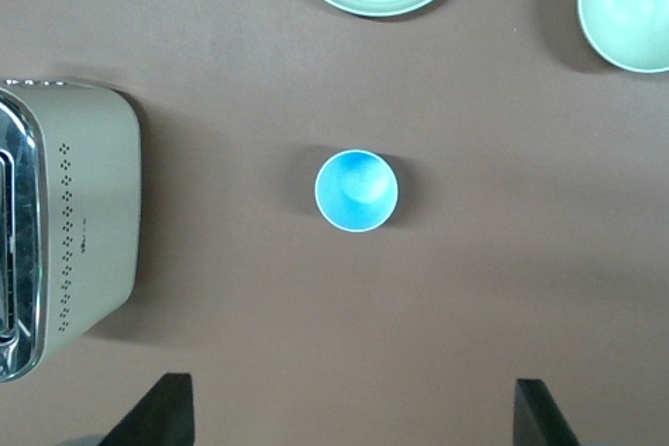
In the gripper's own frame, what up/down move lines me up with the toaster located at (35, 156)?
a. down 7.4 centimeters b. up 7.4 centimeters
b

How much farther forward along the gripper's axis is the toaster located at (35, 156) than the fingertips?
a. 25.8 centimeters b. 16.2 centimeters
a

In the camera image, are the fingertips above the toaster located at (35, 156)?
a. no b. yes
a

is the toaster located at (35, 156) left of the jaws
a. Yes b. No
a

